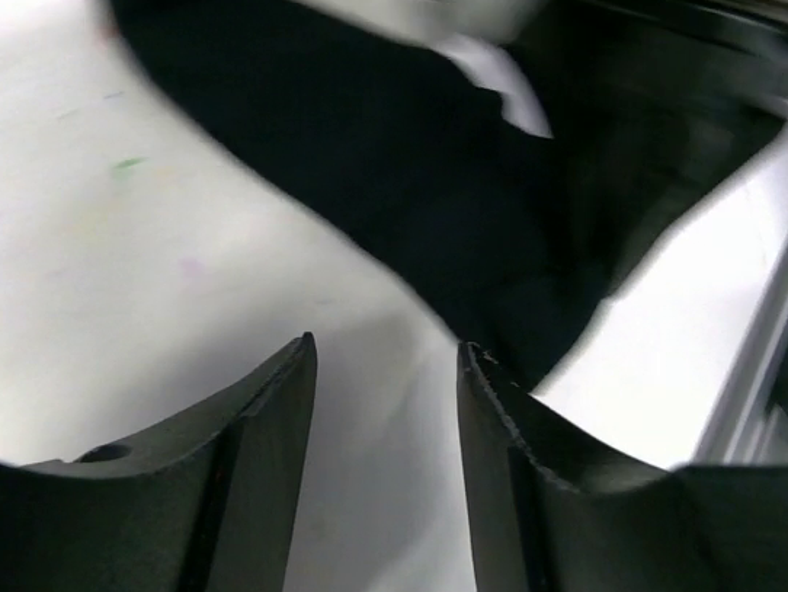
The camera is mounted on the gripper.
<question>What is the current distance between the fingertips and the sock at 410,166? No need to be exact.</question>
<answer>7 cm</answer>
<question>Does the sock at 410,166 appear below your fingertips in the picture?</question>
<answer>no</answer>
